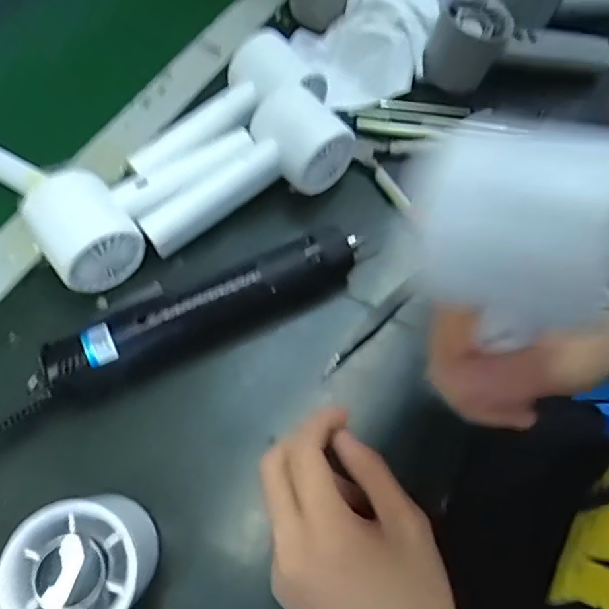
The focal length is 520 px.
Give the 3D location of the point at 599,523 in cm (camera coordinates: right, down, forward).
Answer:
(17.8, 13.2, 31.6)

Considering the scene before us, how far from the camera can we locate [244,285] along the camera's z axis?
1.048ft

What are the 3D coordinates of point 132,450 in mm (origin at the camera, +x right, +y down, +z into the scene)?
(-104, 88, 319)

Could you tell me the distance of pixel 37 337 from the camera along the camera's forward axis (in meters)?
0.334

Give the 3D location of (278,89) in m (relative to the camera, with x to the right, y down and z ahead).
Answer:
(-0.019, -0.154, 0.370)

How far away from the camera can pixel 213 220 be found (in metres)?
0.366

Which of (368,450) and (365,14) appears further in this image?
(365,14)

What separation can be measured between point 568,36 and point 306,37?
21.9 centimetres

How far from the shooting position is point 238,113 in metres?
0.378

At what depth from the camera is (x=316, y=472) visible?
24.5 centimetres

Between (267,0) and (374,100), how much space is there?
15.0 cm

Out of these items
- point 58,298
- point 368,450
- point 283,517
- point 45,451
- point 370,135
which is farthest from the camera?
point 370,135

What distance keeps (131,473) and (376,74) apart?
352 millimetres

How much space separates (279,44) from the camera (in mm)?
396

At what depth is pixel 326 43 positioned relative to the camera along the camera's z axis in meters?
0.438

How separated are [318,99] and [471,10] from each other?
14.8 centimetres

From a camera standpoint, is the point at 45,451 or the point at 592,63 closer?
the point at 45,451

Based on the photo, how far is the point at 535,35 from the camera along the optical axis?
1.359 feet

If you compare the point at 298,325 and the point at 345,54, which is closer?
the point at 298,325

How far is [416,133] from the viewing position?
1.345ft

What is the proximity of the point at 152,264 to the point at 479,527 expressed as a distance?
0.299 meters

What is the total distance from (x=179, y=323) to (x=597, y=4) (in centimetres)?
45.1

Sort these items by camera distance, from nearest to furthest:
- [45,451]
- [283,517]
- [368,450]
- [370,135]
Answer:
[283,517] → [368,450] → [45,451] → [370,135]
